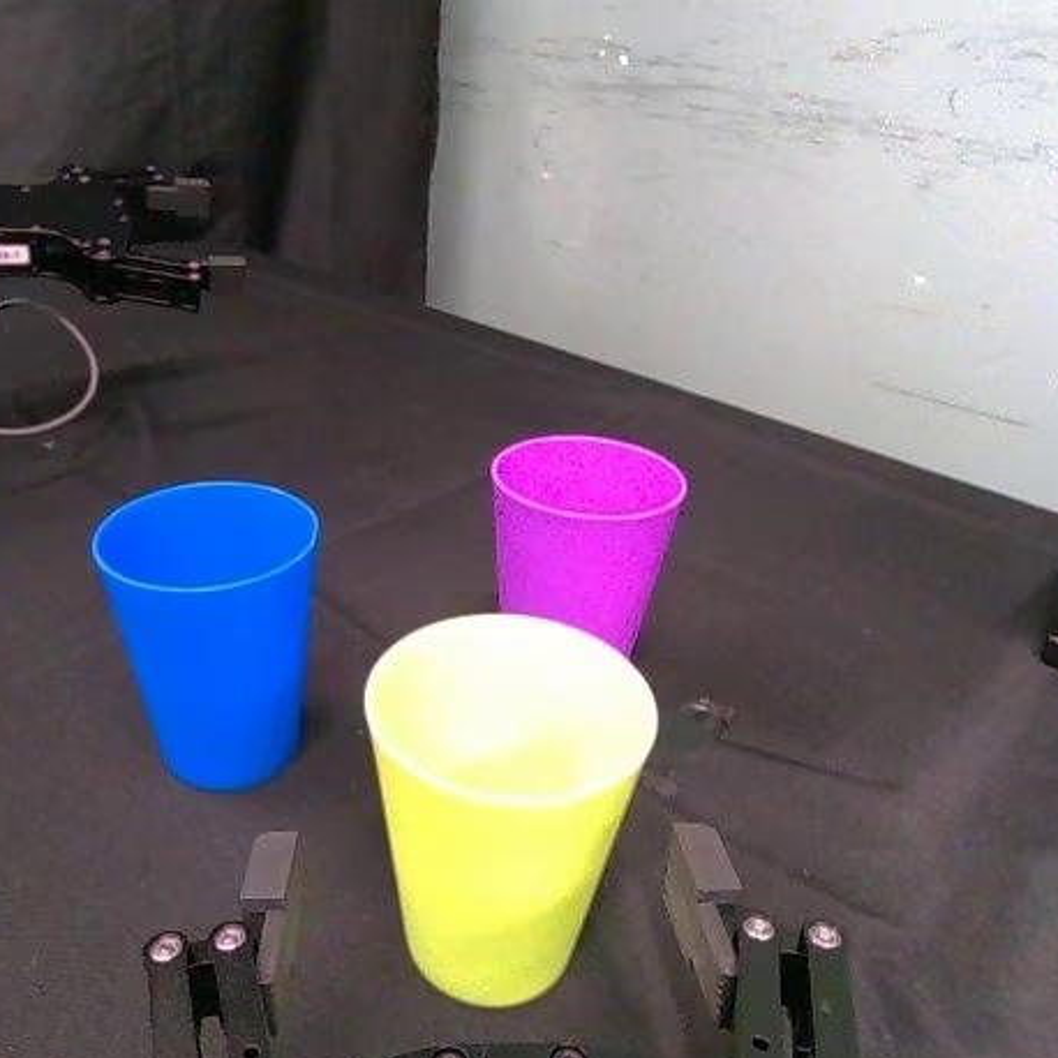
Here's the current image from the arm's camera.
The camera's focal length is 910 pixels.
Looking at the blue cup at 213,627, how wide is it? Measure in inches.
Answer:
~2.1 in
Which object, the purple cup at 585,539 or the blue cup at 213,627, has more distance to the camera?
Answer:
the purple cup
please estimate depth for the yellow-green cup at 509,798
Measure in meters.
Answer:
~0.173 m
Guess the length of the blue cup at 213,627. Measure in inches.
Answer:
~3.8 in
